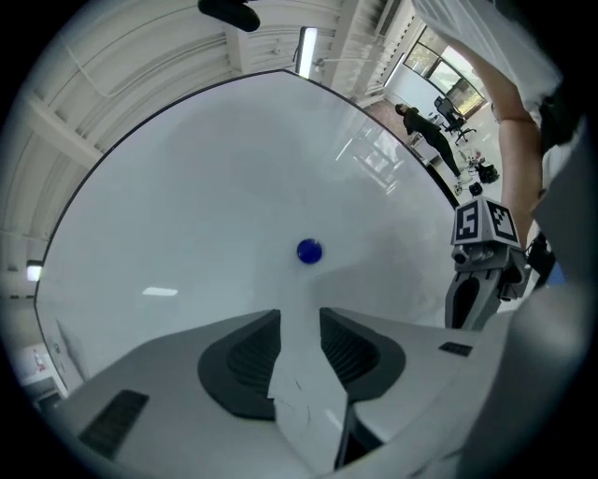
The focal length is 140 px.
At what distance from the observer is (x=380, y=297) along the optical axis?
0.23 meters

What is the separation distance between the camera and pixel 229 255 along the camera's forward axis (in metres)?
0.19

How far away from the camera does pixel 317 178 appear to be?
24.0cm

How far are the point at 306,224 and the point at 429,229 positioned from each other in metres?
0.33

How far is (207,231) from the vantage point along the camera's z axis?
192mm

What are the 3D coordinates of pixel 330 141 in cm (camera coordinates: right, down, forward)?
(6.3, -20.4, 26.7)

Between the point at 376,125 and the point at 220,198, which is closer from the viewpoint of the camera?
the point at 220,198

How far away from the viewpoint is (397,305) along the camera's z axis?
0.23 metres

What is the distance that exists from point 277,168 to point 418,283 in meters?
0.38

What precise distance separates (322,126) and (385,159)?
173mm

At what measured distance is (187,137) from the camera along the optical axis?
0.20 metres

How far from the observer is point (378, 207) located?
258 mm

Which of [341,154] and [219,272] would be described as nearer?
[219,272]

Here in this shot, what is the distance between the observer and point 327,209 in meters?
0.23

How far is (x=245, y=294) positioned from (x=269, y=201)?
0.14 m

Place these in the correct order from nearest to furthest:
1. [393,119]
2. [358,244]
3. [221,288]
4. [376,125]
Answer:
[221,288] → [358,244] → [376,125] → [393,119]

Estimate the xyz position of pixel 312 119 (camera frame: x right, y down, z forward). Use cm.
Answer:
(2.6, -27.4, 27.4)

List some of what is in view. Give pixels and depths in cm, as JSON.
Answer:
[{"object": "magnet", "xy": [309, 251], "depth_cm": 21.1}]
